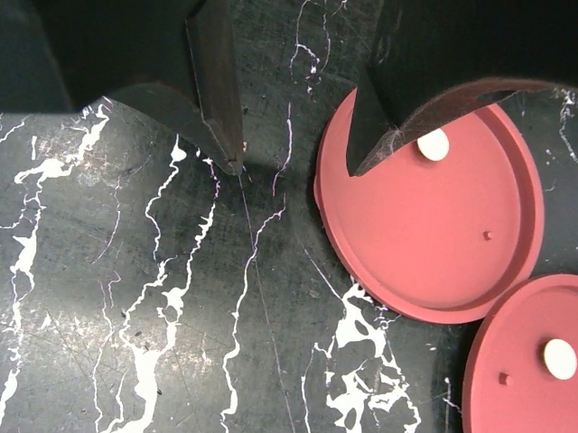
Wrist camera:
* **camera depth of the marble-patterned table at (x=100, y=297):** 6.6 inches
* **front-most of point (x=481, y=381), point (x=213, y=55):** point (x=213, y=55)
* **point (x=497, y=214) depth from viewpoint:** 9.4 inches
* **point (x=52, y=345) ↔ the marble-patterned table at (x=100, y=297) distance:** 1.0 inches
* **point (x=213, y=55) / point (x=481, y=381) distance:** 8.4 inches
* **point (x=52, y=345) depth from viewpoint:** 6.3 inches
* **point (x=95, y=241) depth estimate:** 6.8 inches
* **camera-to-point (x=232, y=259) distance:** 7.4 inches
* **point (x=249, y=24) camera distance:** 8.6 inches
